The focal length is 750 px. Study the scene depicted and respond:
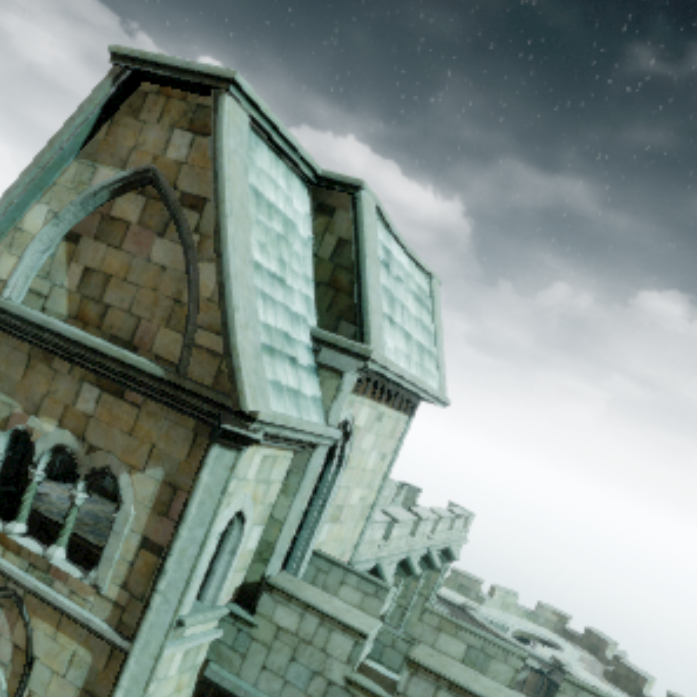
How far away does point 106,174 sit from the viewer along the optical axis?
12.5 m

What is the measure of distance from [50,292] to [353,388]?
603 centimetres

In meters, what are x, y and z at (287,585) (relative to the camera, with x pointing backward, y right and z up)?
(-12.95, -1.11, -4.25)

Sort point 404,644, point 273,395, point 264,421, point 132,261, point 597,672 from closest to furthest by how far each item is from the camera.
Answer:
point 264,421
point 273,395
point 132,261
point 404,644
point 597,672

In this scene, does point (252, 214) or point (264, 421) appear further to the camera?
point (252, 214)

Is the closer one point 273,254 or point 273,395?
point 273,395

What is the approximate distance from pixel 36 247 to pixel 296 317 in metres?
4.61

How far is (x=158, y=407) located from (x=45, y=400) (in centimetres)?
227

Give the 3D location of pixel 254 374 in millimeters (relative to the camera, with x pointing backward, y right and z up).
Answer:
(-10796, -1389, -402)

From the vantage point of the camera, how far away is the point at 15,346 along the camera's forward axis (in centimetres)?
1289

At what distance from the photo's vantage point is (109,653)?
11.2m

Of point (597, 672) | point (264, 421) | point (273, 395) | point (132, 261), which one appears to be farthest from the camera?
point (597, 672)

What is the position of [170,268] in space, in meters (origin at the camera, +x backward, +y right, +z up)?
(-12.07, -2.90, 1.24)

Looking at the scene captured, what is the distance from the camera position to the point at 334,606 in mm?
12745

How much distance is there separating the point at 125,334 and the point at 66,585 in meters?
4.26

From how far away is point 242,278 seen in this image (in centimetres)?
1114

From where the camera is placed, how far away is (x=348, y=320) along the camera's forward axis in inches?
553

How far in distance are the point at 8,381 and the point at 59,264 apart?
2.26 metres

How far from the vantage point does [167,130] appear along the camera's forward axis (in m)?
12.2

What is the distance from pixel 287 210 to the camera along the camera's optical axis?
13.6 meters

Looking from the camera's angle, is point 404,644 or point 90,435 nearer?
point 90,435

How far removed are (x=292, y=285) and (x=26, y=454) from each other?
22.3 feet

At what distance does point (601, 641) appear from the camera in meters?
48.5
